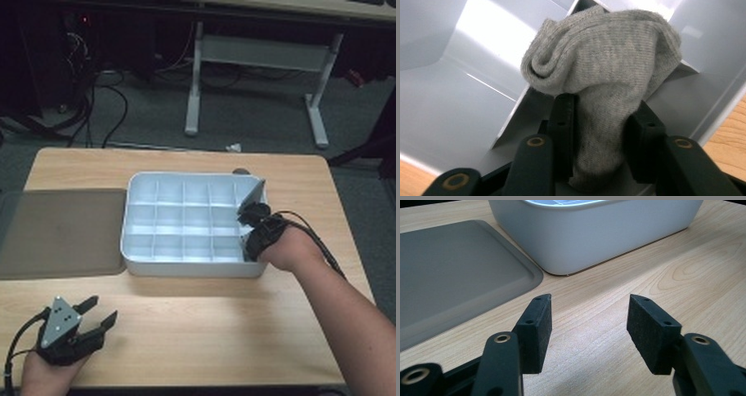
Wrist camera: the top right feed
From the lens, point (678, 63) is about 3.0 inches away.
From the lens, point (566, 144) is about 2.7 inches away.
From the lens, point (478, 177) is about 2.2 inches away.
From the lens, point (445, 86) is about 4.5 inches away.
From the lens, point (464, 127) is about 3.8 inches away.
